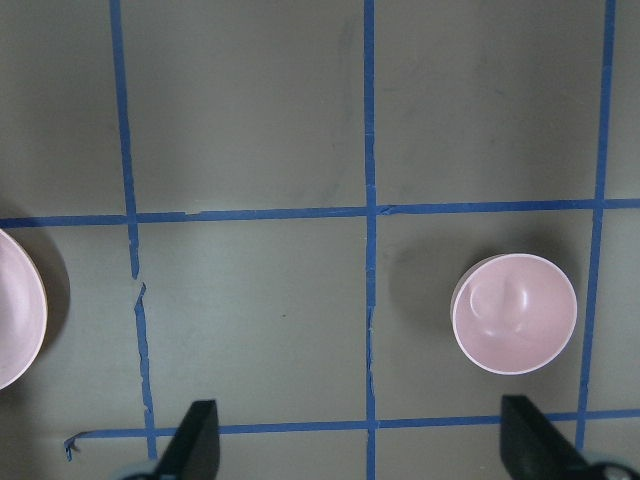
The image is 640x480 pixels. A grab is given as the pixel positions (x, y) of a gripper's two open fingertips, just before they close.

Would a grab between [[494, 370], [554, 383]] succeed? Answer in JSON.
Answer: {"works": false, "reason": "finger_hits_object"}

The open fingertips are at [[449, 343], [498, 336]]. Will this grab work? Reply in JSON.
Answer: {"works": false, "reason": "slips"}

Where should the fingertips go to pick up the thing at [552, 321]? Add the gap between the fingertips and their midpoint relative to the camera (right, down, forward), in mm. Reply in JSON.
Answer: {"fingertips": [[458, 358], [489, 321]], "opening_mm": 50, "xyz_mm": [156, 101, 475]}

